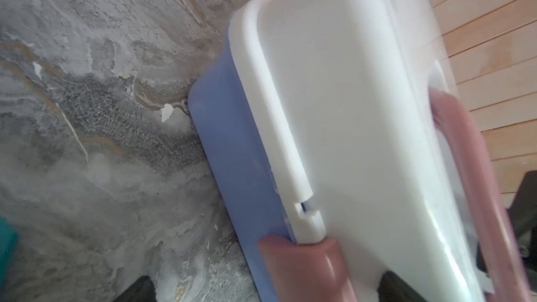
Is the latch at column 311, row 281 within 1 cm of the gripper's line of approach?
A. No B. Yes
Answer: A.
